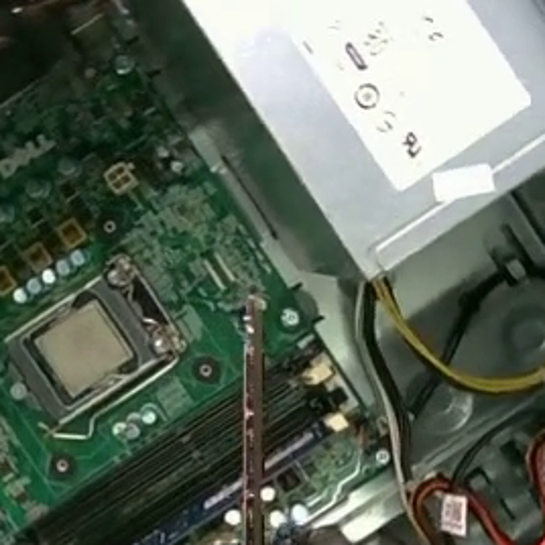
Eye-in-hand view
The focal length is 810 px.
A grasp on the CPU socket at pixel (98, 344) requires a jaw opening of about 0.046 m.
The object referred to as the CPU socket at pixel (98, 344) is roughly 0.066 m long.
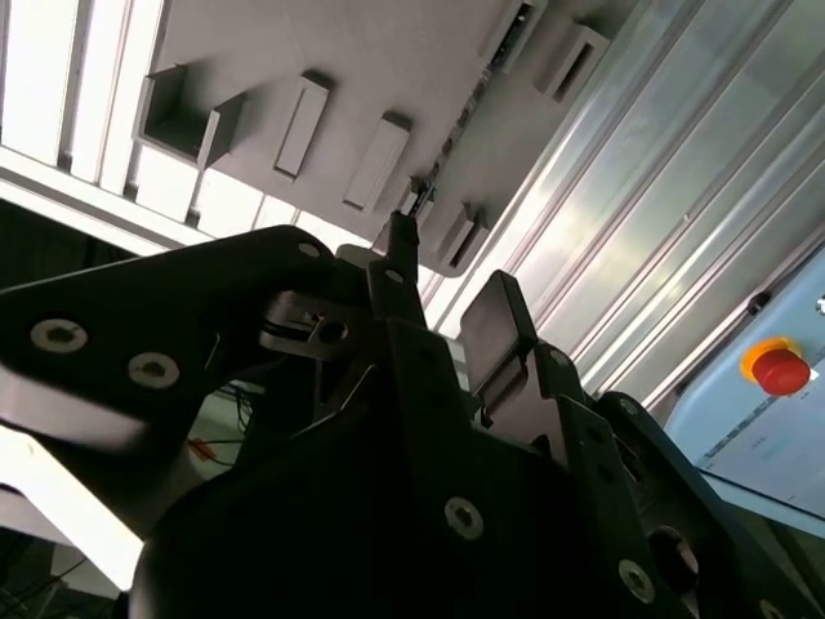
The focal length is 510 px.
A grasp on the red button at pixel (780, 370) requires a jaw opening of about 0.028 m.
